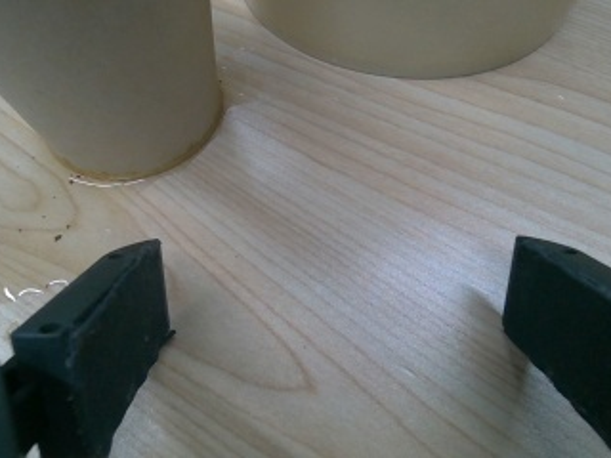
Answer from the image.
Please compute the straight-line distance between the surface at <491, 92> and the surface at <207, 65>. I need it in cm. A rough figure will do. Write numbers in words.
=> Nine centimetres.
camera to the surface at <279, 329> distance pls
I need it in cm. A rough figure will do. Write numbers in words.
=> Ten centimetres.
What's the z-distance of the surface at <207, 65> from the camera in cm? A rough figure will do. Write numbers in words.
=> Eleven centimetres.
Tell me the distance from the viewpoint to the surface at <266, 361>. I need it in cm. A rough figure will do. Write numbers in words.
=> Ten centimetres.
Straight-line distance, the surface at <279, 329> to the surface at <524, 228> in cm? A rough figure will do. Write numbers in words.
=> Seven centimetres.
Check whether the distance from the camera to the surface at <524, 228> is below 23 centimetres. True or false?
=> True.
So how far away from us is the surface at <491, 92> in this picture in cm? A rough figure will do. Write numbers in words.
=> Fourteen centimetres.
